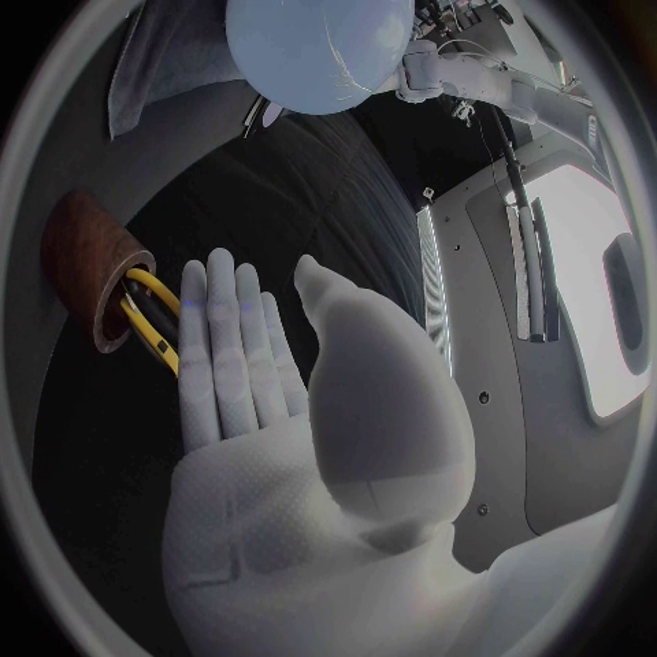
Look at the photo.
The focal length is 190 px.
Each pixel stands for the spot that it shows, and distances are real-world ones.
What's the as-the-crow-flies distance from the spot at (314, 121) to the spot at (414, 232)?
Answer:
160.1 centimetres
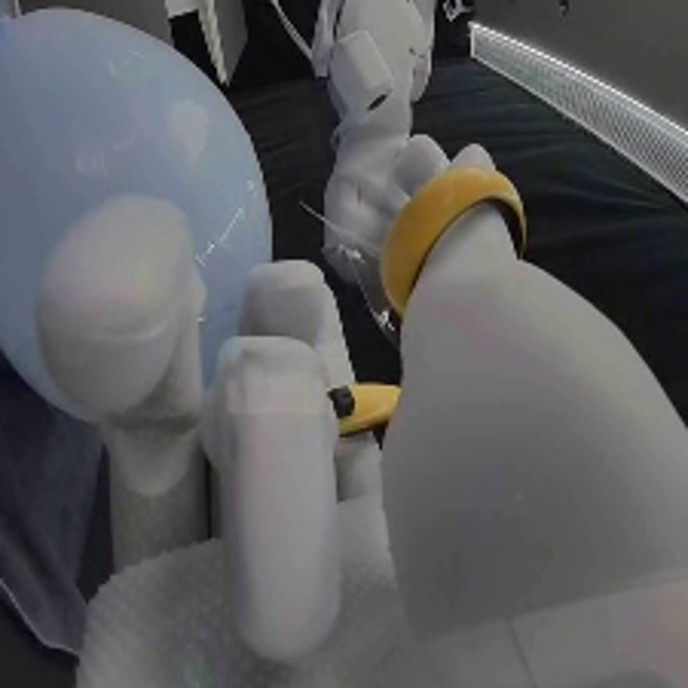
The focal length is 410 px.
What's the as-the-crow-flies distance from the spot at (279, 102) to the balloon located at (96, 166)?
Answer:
226.3 centimetres
